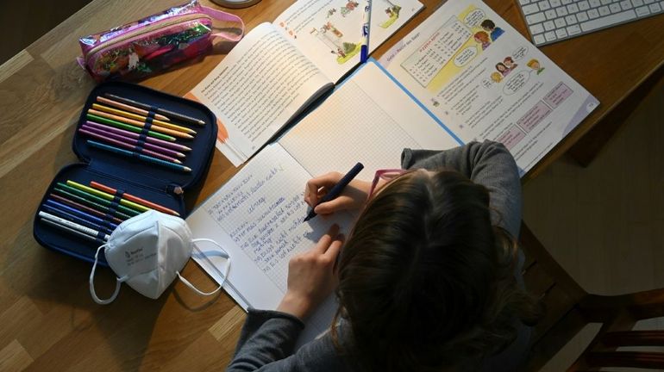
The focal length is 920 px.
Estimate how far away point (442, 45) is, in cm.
139.1
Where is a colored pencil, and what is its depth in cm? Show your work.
Pixel: (139, 124)
Edge pixels: (88, 110), (192, 137)
Apparent size = sqrt((192 - 88)**2 + (137 - 110)**2) = 107 px
Actual size ~ 15.6 cm
Depth = focal length * actual size / apparent size = 920 * 15.6 / 107 = 134.1 cm
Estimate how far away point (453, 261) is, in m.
1.036
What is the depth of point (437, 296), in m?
1.035
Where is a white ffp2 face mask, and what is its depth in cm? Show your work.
Pixel: (150, 255)
Edge pixels: (93, 267), (214, 241)
Apparent size = sqrt((214 - 93)**2 + (267 - 241)**2) = 124 px
Actual size ~ 16.9 cm
Depth = focal length * actual size / apparent size = 920 * 16.9 / 124 = 125.4 cm
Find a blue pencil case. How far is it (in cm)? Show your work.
Pixel: (124, 168)
Edge pixels: (41, 244), (198, 102)
Apparent size = sqrt((198 - 41)**2 + (244 - 102)**2) = 212 px
Actual size ~ 30.5 cm
Depth = focal length * actual size / apparent size = 920 * 30.5 / 212 = 132.4 cm
